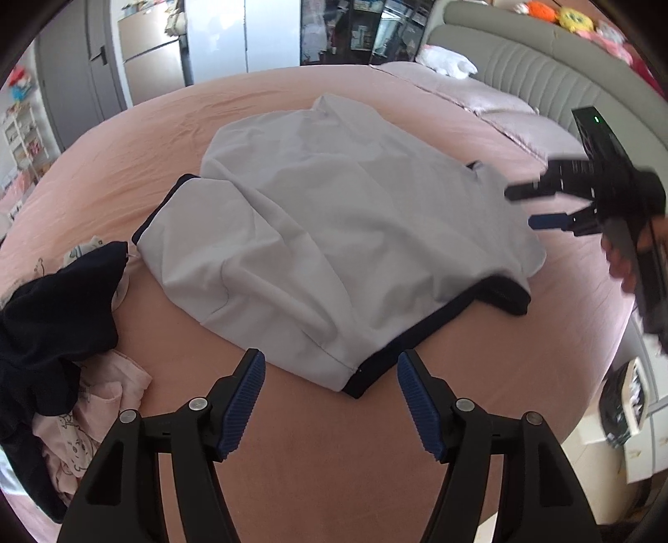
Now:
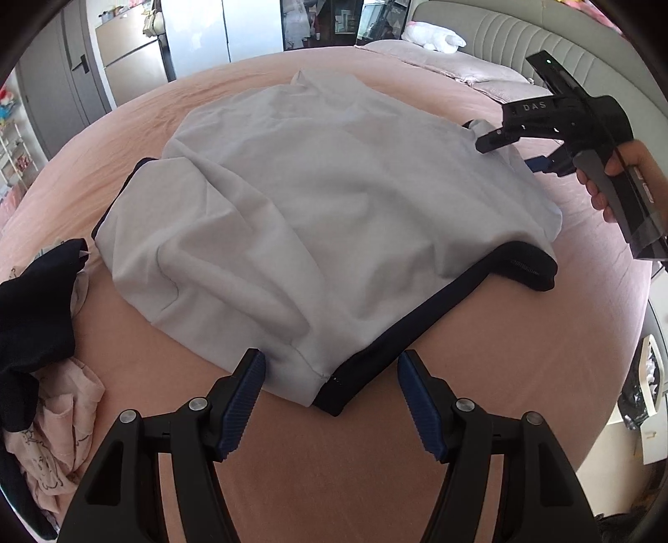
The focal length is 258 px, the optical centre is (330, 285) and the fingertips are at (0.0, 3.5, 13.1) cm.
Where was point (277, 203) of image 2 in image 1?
[311, 234]
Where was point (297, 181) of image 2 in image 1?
[326, 215]
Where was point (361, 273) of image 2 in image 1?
[377, 295]
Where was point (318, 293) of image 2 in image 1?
[345, 308]
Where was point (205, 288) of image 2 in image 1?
[258, 301]
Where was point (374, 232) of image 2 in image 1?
[388, 264]
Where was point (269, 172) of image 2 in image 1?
[303, 204]
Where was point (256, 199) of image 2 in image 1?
[294, 229]
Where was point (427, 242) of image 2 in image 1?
[428, 274]
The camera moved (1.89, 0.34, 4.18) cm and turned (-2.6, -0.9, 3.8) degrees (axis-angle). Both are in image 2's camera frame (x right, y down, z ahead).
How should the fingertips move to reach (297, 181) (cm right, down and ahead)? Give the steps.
Match in image 1: (326, 215)
Lens distortion: too large to triangulate
Depth by eye ≈ 15.9 cm
Right of the camera ≈ -2.2 cm
Down from the camera ≈ -6.9 cm
Offset = (right, down, depth) - fingertips = (-2.2, -6.9, 15.9) - (0.0, 3.5, 13.1) = (-2.2, -10.4, 2.8) cm
Would closing now pinch that exact spot? no
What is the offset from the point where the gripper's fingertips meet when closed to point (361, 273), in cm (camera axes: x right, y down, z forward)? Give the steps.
Match in image 1: (377, 295)
Lens distortion: small
Without the rotation = (377, 295) rotated by (2.6, 0.9, -3.8) degrees = (381, 280)
Parallax in x = 381 - 361 = 20 px
Pixels from centre = 381 - 330 = 51 px
Depth = (focal length × move right - pixels from centre × move ahead) / parallax = (258 × 1.89 - 51 × 4.18) / 20 = (487.62 - 213.18) / 20 = 274.44 / 20 = 13.7 cm
Right of the camera = (x - centre x) × depth / focal length = (361 - 330) × 13.7 / 258 = 1.6 cm
Down from the camera = (y - centre y) × depth / focal length = (273 - 285) × 13.7 / 258 = -0.6 cm
Offset = (right, down, depth) - fingertips = (1.6, -0.6, 13.7) - (0.0, 3.5, 13.1) = (1.6, -4.1, 0.6) cm
Would closing now pinch that exact spot? no
